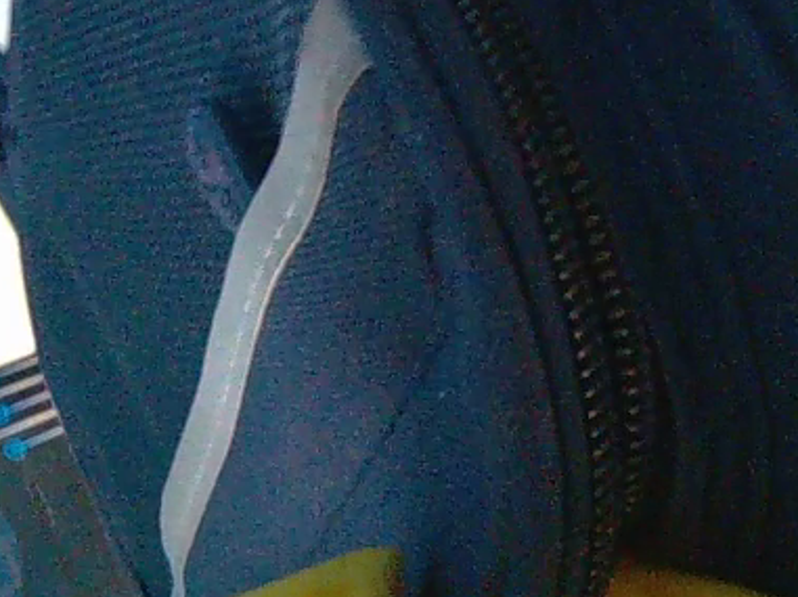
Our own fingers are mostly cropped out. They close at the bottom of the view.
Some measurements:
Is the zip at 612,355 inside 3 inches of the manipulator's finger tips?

yep

